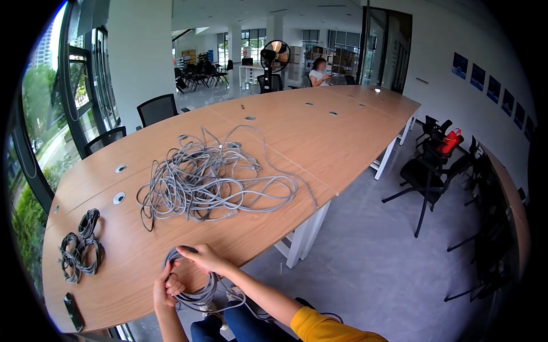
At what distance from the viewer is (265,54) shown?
65.00 inches

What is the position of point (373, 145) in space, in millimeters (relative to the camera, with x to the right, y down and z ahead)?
(567, -151, 892)

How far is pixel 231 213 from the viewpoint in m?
0.491

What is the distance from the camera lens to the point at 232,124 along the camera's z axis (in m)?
1.010

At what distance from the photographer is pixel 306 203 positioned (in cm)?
53.6

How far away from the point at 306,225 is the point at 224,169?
0.429 meters

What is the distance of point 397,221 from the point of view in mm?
1373

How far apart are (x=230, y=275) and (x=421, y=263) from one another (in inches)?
61.73

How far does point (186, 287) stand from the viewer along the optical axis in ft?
1.013

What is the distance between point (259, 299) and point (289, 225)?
228 mm

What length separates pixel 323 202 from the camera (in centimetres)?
55.5

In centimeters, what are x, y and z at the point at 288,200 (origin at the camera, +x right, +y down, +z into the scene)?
(4.2, 8.9, 54.3)

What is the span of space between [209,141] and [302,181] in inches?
18.03

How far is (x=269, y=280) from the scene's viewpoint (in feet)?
3.027

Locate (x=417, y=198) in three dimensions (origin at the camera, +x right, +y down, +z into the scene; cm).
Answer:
(180.4, 34.0, 165.2)

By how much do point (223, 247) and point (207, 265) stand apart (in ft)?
0.300

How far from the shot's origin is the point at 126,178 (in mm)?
576
